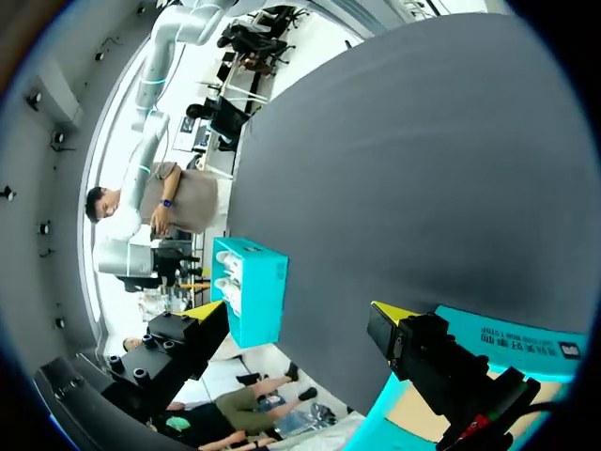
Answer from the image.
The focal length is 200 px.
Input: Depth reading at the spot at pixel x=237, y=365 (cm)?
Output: 269.5 cm
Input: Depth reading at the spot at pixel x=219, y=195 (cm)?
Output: 115.3 cm
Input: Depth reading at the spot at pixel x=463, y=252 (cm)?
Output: 22.0 cm
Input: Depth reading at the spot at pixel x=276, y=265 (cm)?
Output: 54.3 cm
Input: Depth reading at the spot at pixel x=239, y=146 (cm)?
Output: 103.5 cm
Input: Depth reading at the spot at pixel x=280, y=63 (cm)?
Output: 252.0 cm
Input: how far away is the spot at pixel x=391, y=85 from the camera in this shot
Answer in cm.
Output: 31.2 cm
